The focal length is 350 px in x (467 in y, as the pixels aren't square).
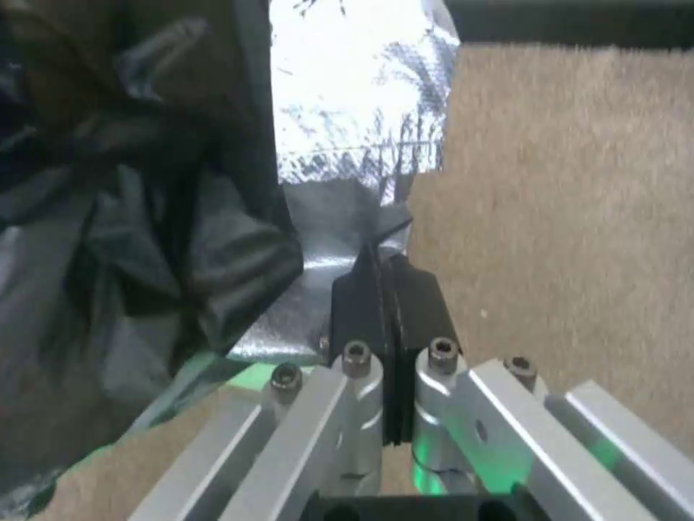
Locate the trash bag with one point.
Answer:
(246,239)

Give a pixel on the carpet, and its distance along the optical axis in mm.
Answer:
(564, 218), 398 mm

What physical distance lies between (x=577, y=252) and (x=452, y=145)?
0.555 ft

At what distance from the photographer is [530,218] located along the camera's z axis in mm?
405

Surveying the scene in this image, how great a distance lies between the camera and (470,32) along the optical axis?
48.2 centimetres

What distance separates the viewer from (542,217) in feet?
1.321

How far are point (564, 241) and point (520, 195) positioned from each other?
0.062 meters

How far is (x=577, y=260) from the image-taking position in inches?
15.08

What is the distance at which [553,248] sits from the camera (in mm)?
391

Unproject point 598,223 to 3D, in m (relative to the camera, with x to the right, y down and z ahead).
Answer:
(0.280, -0.031, 0.390)

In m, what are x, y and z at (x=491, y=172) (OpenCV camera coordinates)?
(0.176, -0.080, 0.428)

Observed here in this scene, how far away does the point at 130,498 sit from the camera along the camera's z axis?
0.381m

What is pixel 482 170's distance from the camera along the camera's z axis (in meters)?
0.430

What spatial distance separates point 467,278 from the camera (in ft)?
1.286
